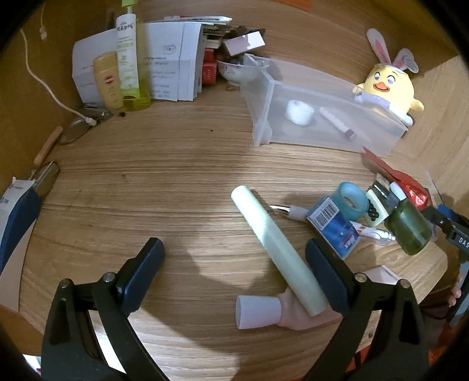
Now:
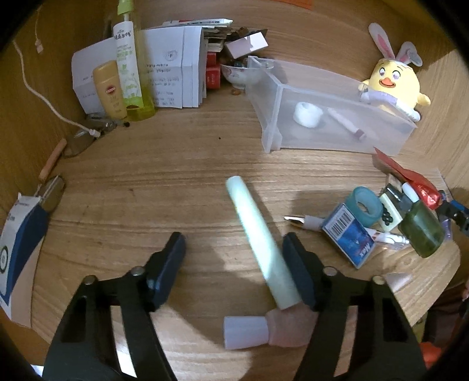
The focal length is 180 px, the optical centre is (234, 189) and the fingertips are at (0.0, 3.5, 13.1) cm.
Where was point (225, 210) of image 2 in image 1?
[212, 197]
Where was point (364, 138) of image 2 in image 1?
[354, 138]
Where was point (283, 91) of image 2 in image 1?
[275, 88]
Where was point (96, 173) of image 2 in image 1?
[90, 159]
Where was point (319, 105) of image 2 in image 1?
[311, 104]
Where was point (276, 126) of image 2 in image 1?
[266, 121]
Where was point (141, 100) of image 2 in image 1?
[138, 91]
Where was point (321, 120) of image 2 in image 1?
[312, 118]
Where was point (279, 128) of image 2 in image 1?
[269, 123]
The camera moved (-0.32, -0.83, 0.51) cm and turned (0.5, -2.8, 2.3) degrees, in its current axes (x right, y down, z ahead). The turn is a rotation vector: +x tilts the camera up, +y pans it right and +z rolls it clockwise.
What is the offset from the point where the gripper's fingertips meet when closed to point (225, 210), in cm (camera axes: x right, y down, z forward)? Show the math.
Match in image 1: (212, 197)
Lens distortion: small
With the camera's turn undone = (212, 197) rotated by (-0.5, 2.8, -2.3) degrees = (221, 199)
Disparity in y = 199 - 210 = -11 px
Pixels from centre = 199 - 189 = 10 px
Depth = (focal length × move down - pixels from centre × move ahead) / disparity = (180 × (-0.83) - 10 × 0.51) / (-11) = (-149.4 - 5.1) / (-11) = -154.5 / (-11) = 14.0 cm
Right of the camera = (x - centre x) × depth / focal length = (225 - 234) × 14.0 / 180 = -0.7 cm
Down from the camera = (y - centre y) × depth / focal length = (210 - 189) × 14.0 / 180 = 1.6 cm
Offset = (right, down, depth) - fingertips = (-0.7, 1.6, 14.0) - (0.0, 3.5, 13.1) = (-0.7, -1.9, 0.9) cm
Would closing now pinch that exact spot? maybe
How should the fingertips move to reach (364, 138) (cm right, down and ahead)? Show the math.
Match in image 1: (354, 138)
Lens distortion: too large to triangulate
Depth by eye ≈ 18.7 cm
Right of the camera ≈ 17.3 cm
Down from the camera ≈ -6.8 cm
Offset = (right, down, depth) - fingertips = (17.3, -6.8, 18.7) - (0.0, 3.5, 13.1) = (17.3, -10.3, 5.6) cm
Would closing now pinch that exact spot? no
